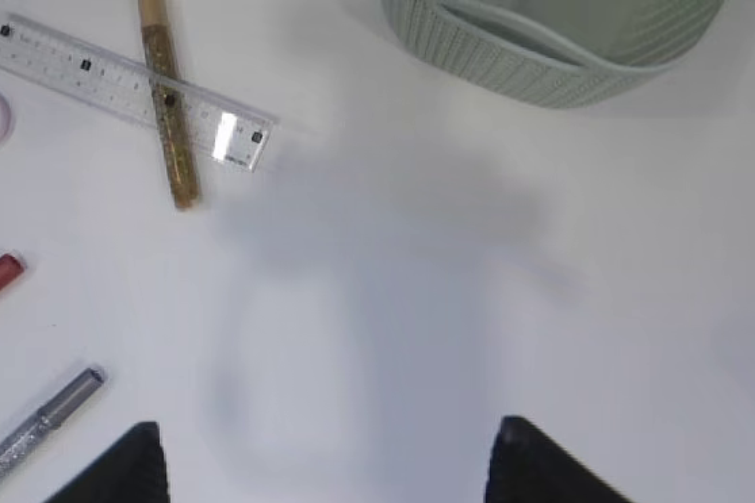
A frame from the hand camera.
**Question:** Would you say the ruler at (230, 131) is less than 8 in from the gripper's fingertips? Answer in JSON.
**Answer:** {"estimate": false}

